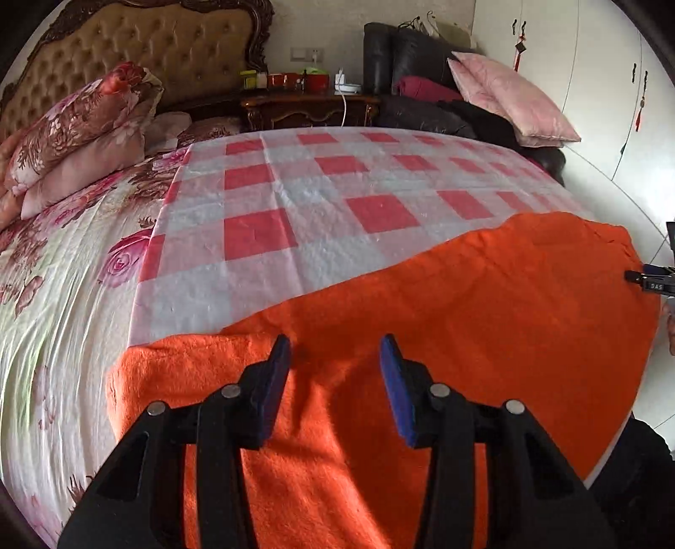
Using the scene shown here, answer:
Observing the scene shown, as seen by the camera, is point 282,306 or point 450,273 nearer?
point 282,306

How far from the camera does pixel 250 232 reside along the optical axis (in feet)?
0.684

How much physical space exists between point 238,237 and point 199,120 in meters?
1.178

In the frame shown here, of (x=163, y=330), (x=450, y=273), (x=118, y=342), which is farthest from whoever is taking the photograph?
(x=118, y=342)

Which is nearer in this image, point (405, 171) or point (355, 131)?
point (405, 171)

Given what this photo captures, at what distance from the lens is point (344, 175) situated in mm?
289

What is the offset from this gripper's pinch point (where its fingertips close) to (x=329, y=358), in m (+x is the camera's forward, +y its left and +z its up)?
(0.002, 0.004, -0.008)

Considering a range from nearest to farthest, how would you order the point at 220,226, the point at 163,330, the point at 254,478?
the point at 254,478, the point at 163,330, the point at 220,226

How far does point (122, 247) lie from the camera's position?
357 mm

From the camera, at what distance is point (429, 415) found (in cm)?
6.9

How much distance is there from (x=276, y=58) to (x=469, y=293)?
1424 mm

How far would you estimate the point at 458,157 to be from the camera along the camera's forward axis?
393 millimetres

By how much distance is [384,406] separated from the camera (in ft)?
0.386

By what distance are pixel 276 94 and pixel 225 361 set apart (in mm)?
1053

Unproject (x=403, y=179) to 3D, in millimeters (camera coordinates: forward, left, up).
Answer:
(297, -81, 120)

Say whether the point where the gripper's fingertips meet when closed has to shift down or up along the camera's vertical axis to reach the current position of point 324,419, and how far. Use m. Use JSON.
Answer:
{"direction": "down", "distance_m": 0.032}

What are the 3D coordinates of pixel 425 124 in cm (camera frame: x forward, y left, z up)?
(71.7, -29.3, 50.4)

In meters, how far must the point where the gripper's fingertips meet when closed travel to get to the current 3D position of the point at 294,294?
0.053

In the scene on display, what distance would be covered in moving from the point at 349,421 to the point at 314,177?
250 mm

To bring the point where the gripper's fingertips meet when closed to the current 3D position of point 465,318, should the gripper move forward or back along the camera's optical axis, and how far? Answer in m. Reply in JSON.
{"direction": "forward", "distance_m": 0.026}

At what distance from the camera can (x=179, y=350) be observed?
0.126 metres

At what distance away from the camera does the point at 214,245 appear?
195 mm

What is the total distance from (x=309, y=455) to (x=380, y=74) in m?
1.364

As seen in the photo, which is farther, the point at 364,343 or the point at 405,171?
the point at 405,171

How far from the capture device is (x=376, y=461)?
0.325 feet

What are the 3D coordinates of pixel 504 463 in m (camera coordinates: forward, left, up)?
(0.047, -0.047, -0.051)
